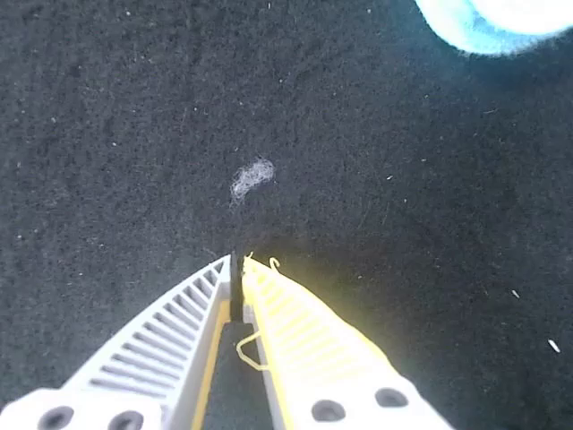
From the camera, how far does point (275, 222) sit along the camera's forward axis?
14.3cm

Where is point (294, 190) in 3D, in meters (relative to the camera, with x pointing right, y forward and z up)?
(0.006, 0.144, 0.007)

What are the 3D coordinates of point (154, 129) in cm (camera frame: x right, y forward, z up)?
(-4.3, 14.6, 2.9)

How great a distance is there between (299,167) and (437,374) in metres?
0.085

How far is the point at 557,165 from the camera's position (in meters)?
0.147

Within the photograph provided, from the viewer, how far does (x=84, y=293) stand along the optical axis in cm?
14.0

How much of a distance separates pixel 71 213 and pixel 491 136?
0.151 metres

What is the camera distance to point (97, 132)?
14.5 centimetres

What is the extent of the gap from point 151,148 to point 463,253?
0.116m

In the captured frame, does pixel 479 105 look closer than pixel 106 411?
No

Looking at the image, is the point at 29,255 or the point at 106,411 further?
the point at 29,255

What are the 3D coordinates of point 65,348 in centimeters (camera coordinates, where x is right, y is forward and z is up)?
(-7.1, 13.8, -4.7)

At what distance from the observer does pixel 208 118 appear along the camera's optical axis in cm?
14.6

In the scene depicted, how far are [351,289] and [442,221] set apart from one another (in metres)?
0.040

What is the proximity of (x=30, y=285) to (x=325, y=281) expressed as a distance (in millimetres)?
101

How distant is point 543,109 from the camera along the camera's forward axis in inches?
5.85

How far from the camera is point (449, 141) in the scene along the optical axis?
0.482 feet

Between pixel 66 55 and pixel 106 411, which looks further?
pixel 66 55

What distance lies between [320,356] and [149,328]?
0.040 metres

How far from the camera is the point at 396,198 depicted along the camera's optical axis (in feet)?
0.474

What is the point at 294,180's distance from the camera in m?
0.145
